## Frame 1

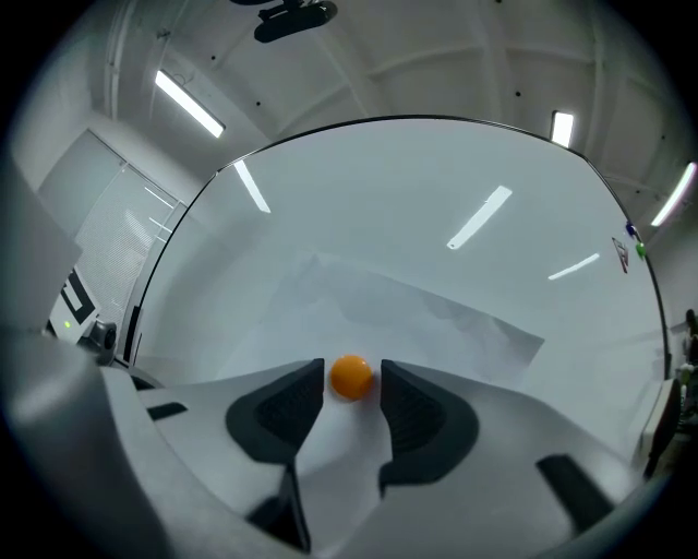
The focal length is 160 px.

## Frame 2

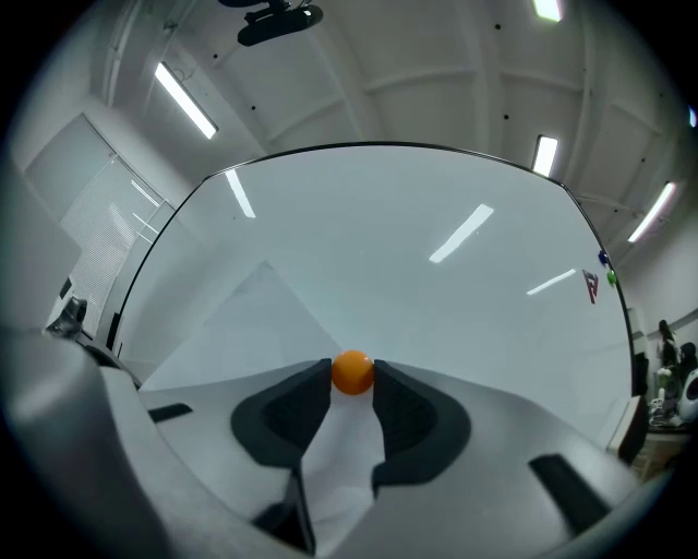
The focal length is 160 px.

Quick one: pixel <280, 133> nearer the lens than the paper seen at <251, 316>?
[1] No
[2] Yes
1
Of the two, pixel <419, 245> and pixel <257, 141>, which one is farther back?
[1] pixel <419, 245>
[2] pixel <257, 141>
2
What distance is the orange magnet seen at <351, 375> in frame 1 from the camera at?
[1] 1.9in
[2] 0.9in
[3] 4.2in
3
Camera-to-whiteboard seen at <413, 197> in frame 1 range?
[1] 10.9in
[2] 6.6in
2
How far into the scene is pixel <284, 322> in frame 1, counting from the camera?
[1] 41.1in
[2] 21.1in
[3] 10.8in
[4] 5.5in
4
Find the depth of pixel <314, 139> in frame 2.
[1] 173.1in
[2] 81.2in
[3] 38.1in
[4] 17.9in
2
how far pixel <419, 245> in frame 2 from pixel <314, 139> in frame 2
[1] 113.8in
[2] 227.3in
1
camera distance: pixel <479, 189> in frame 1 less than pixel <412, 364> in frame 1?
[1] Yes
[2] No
2
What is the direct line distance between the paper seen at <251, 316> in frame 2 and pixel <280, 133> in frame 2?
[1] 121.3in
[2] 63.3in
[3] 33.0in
1
